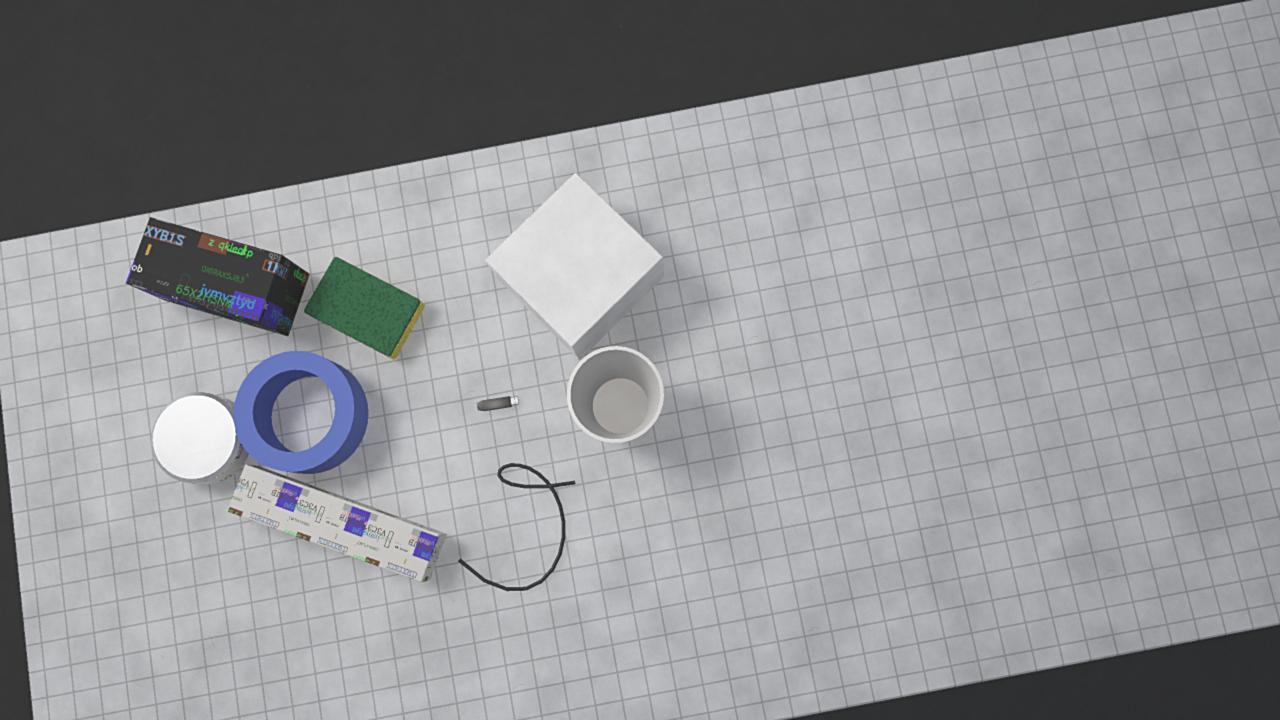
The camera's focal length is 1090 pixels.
<question>Estimate depth: pixel x=637, y=416. Answer in inches. Roughly is fine. Don't use digits.</question>
<answer>forty-one inches</answer>
<question>Can you tell how far the box at x=577, y=266 is from the camera (inches)? Roughly is fine. Don't use digits.</question>
<answer>thirty-eight inches</answer>
<question>The can at x=198, y=439 is how far from the camera (inches)? Roughly is fine. Don't use digits.</question>
<answer>forty inches</answer>
<question>Depth-wise, which is further back, pixel x=251, y=183 or pixel x=560, y=213?</question>
<answer>pixel x=251, y=183</answer>
<question>Compute the depth of pixel x=274, y=389 in camera coordinates. Answer in inches. Roughly is fine. Don't use digits.</question>
<answer>forty-one inches</answer>
<question>Work out how far pixel x=590, y=376 is from the camera's viewpoint. Answer in inches. Roughly is fine. Don't use digits.</question>
<answer>thirty-nine inches</answer>
<question>Quick one: depth of pixel x=436, y=550 (inches)? Roughly is fine. Don't use digits.</question>
<answer>thirty-nine inches</answer>
